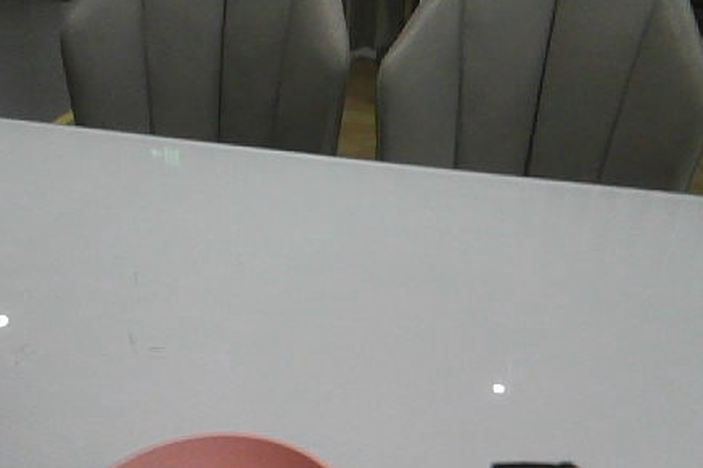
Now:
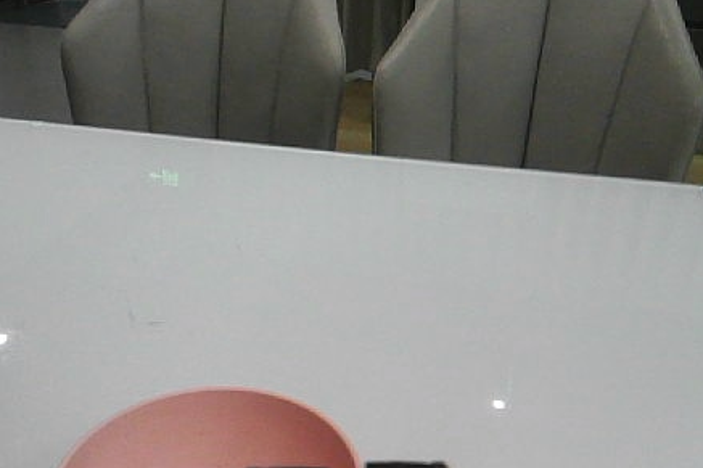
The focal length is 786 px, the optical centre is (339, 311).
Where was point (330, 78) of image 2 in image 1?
[334, 69]
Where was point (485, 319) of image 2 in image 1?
[489, 345]
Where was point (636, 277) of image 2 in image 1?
[642, 299]
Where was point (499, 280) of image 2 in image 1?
[503, 302]
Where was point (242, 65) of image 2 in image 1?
[244, 56]
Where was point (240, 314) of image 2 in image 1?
[242, 338]
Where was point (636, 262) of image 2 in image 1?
[642, 283]
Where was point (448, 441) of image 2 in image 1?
out of view
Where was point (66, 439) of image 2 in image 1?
out of view
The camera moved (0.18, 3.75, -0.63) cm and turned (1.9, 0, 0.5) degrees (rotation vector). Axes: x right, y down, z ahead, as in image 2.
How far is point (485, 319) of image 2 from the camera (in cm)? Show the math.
Same point in image 1: (489, 345)
Lens distortion: small
With the camera's turn undone = (489, 345) rotated by (-1.9, 0, -0.5) degrees = (490, 370)
Shift in y = 370 − 319 = 51 px
Pixels from centre = 370 − 311 = 59 px
Depth = (focal length × move down − pixels from centre × move ahead) / shift = (786 × 3.75 − 59 × (-0.63)) / 51 = (2947.5 − (-37.17)) / 51 = 2984.67 / 51 = 58.5 cm
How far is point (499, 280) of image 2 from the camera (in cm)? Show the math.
Same point in image 1: (503, 302)
Lens distortion: small
With the camera's turn undone = (503, 302) rotated by (-1.9, 0, -0.5) degrees = (503, 327)
Shift in y = 327 − 280 = 47 px
Pixels from centre = 327 − 311 = 16 px
Depth = (focal length × move down − pixels from centre × move ahead) / shift = (786 × 3.75 − 16 × (-0.63)) / 47 = (2947.5 − (-10.08)) / 47 = 2957.58 / 47 = 62.9 cm
